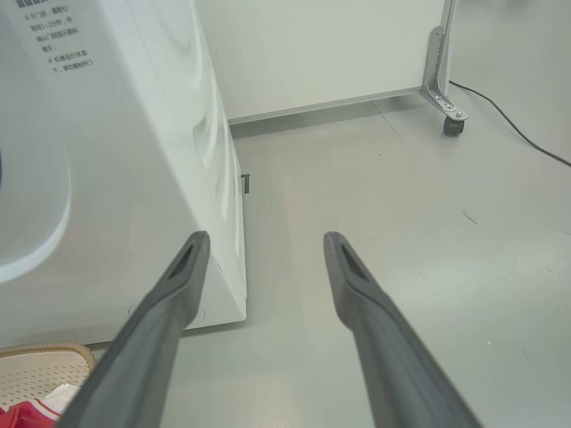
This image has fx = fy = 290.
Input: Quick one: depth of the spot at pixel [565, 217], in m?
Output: 0.581 meters.
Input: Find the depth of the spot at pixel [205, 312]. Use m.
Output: 0.427 meters.
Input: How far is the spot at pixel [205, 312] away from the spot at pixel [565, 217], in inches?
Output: 26.9 inches.
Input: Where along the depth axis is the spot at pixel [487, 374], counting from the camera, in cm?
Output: 39.5 centimeters.
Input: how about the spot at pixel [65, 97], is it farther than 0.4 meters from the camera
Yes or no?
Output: No.
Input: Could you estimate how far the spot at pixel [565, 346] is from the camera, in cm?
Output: 41.0 centimeters.
